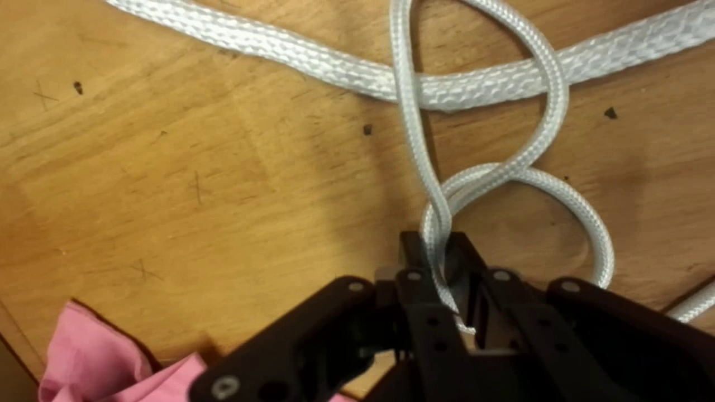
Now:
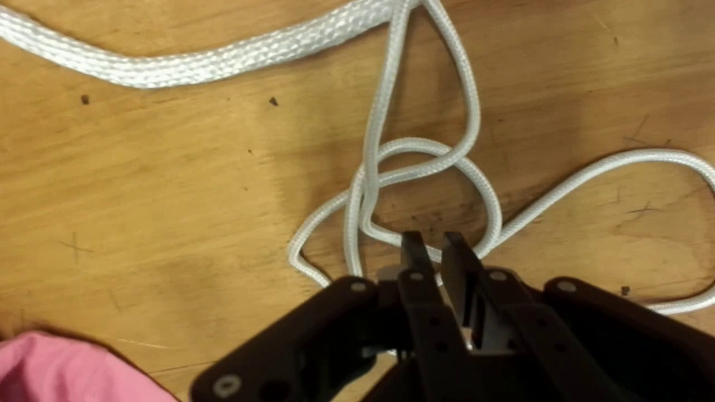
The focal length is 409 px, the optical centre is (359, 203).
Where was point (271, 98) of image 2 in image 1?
[609, 109]
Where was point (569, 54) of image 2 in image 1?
out of view
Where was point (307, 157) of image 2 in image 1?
[649, 182]
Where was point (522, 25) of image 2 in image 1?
out of view
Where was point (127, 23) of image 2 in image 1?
[429, 35]
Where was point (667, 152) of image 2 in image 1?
out of view
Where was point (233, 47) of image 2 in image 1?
[583, 48]
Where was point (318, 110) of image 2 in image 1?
[677, 119]
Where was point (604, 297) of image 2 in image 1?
on the gripper
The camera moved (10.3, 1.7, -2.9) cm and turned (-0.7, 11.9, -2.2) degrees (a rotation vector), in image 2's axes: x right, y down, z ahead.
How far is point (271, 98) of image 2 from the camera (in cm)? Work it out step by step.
Same point in image 1: (609, 109)
Lens distortion: small
Without the rotation = (609, 109) rotated by (0.7, -11.9, 2.2) degrees = (508, 120)
Disparity in x = 508 − 271 = 237 px
Pixels from centre = 508 − 359 = 149 px
Depth = (focal length × move right − pixels from centre × move ahead) ÷ disparity = (409 × 10.3 − 149 × (-2.9)) ÷ 237 = (4212.7 − (-432.1)) ÷ 237 = 4644.8 ÷ 237 = 19.6 cm
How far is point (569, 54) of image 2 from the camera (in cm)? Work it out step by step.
Same point in image 1: out of view, so can't triangulate
Estimated depth ≈ 18.5 cm
